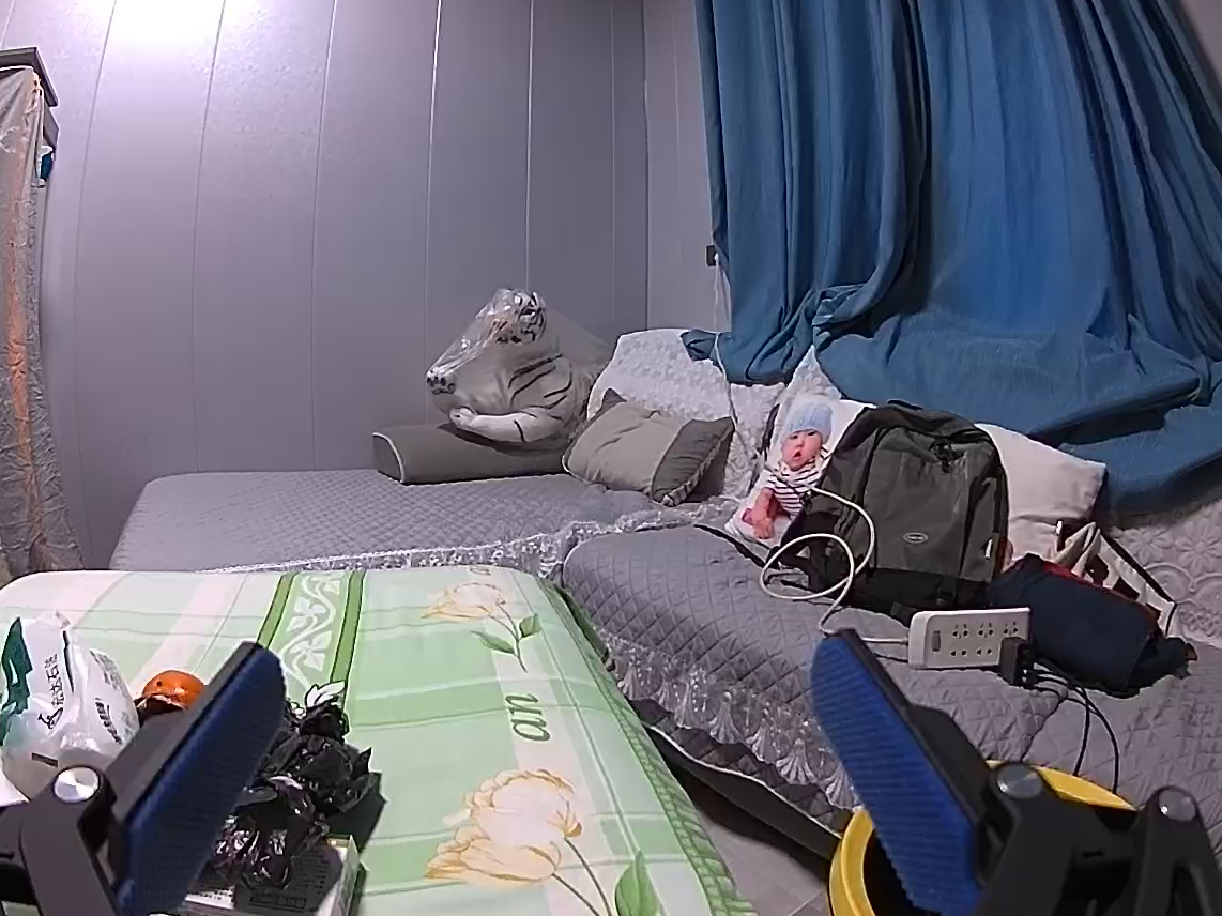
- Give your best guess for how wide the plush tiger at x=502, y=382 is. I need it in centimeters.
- About 49.8 centimeters across.
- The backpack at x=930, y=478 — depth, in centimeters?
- Around 106.3 centimeters.
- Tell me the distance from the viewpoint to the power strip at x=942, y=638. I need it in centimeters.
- I'd say 75.4 centimeters.
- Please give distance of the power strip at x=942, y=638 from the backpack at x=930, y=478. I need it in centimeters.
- Best guess: 40.8 centimeters.
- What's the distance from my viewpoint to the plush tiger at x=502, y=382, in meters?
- 2.160 meters, roughly.
